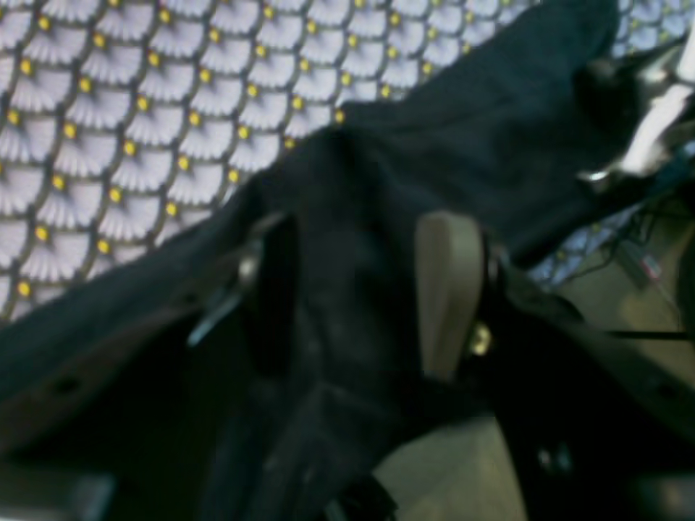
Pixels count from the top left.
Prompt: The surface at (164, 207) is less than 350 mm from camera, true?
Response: yes

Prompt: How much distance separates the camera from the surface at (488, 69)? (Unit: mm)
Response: approximately 225 mm

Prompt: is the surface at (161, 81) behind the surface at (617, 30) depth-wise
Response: no

